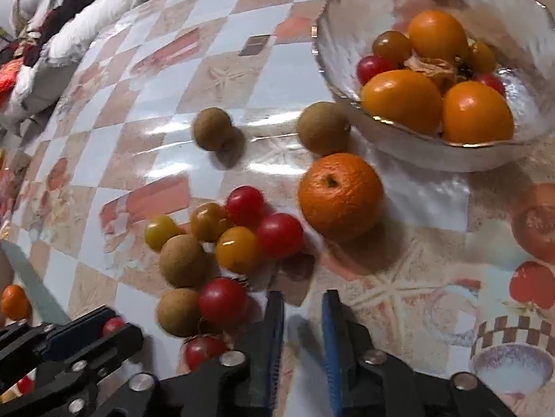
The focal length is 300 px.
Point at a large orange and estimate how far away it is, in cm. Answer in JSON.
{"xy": [339, 193], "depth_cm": 11.2}
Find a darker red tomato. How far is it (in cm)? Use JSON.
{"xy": [223, 298], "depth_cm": 12.5}
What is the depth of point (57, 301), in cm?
19.4
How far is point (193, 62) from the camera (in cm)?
21.8
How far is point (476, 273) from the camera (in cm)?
11.3
